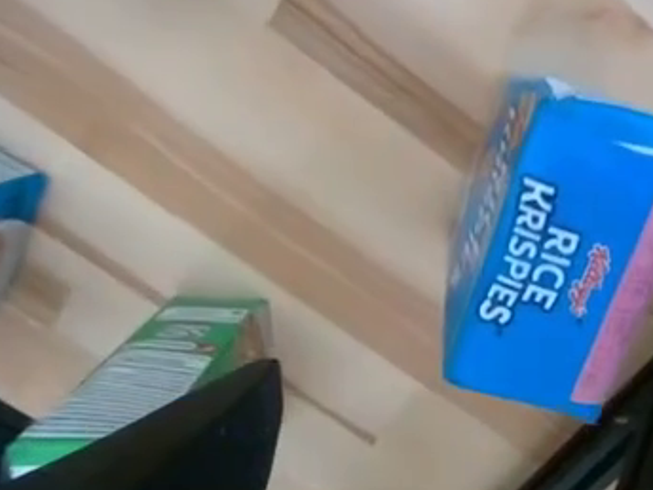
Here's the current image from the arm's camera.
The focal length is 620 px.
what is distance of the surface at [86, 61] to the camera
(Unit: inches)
10.4in
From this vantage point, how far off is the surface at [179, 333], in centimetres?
25.2cm
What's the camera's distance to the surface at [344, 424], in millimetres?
292mm
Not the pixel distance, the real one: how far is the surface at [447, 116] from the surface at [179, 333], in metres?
0.135m
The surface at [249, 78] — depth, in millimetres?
252mm
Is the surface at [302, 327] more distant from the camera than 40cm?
no
